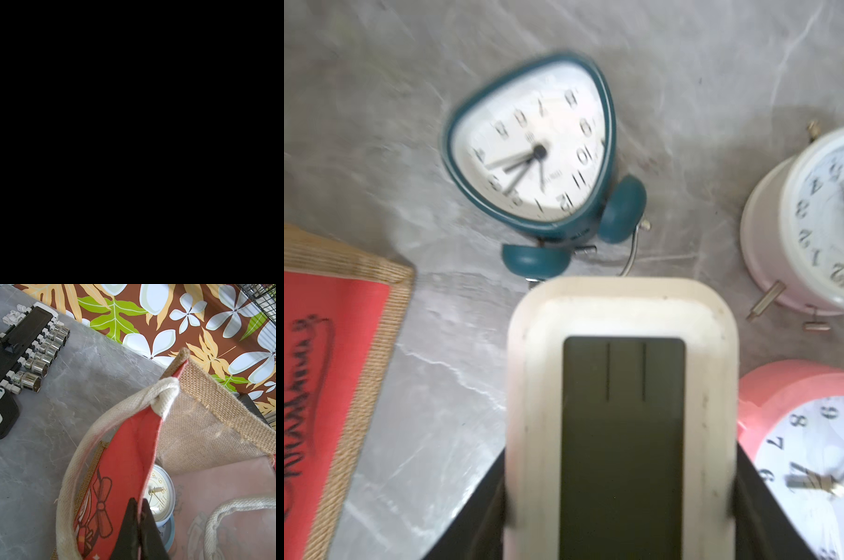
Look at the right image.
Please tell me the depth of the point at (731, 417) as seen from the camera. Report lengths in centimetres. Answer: 6.7 cm
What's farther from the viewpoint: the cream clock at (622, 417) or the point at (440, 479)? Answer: the point at (440, 479)
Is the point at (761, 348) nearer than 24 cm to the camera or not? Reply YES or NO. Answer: YES
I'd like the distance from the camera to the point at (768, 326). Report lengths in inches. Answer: 6.7 in
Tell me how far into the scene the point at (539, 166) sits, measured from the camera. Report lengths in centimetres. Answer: 16.4 cm
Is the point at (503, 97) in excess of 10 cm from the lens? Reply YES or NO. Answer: YES
